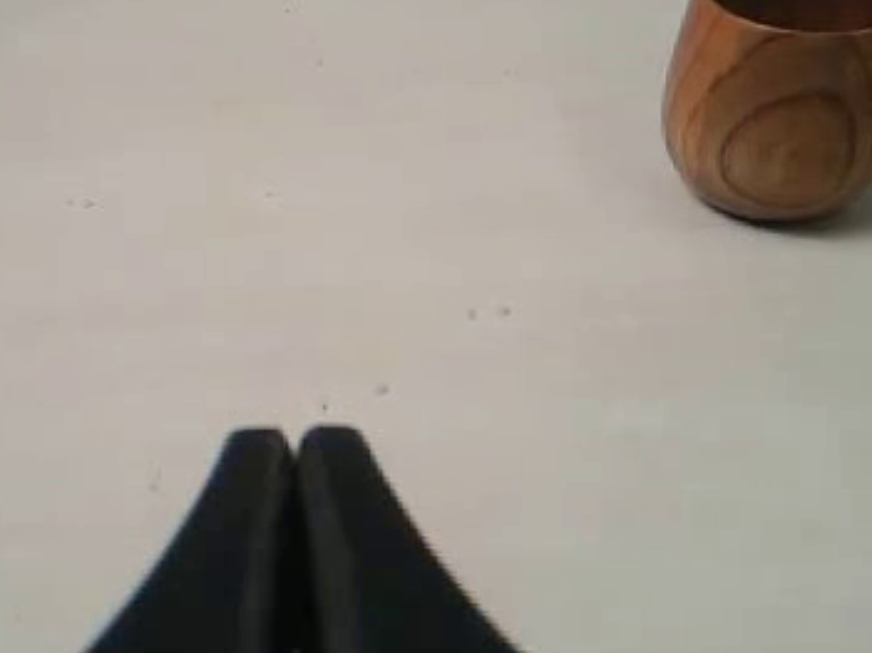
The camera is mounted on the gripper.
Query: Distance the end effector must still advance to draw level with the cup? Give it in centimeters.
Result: 27.4 cm
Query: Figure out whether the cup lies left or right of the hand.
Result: Right
